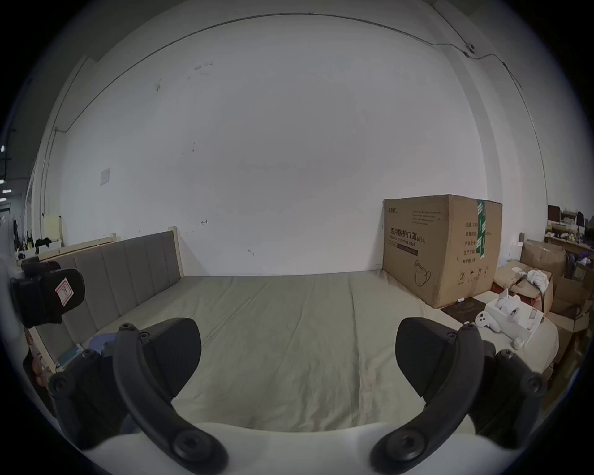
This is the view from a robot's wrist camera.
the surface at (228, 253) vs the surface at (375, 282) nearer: surface at (375, 282)
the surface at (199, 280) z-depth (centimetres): 106.6
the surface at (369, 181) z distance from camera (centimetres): 107.4
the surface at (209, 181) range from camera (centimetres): 107.6
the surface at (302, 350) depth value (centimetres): 47.0
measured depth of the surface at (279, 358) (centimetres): 43.8
